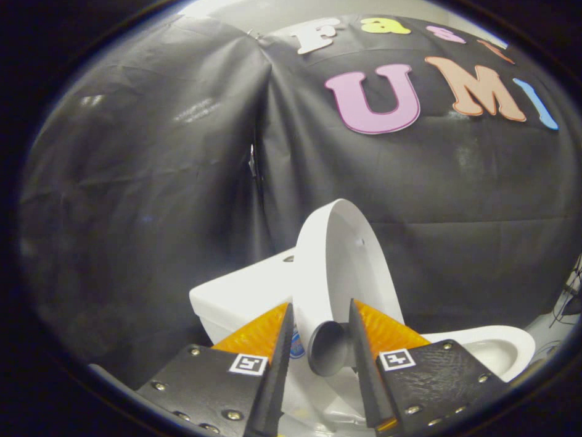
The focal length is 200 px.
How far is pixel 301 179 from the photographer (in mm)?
651

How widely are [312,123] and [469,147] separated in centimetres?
54.2

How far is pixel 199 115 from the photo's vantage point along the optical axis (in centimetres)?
46.2

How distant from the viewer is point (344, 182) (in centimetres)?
63.4

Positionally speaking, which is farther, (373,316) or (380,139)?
(380,139)

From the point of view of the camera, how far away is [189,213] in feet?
1.495

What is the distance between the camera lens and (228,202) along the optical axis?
534 millimetres

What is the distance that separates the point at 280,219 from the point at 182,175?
32.3 centimetres

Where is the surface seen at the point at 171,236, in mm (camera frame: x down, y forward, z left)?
(45, 422, 290)

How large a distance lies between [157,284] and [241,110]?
611mm

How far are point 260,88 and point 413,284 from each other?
3.150 feet

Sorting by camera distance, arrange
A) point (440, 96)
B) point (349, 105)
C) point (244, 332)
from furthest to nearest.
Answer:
point (349, 105) > point (440, 96) > point (244, 332)

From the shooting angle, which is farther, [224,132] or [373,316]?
[224,132]

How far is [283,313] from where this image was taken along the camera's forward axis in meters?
0.120

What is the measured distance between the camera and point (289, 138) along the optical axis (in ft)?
2.088

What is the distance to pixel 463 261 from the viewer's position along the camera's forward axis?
0.440 m

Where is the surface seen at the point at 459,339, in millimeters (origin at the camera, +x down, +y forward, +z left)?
(299, 237, -350)

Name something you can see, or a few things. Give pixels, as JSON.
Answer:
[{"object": "white bowl", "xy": [499, 349]}, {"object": "white ceramic tank", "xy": [240, 293]}, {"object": "dark round knob", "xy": [328, 347]}, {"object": "white oval toilet lid", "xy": [345, 256]}]
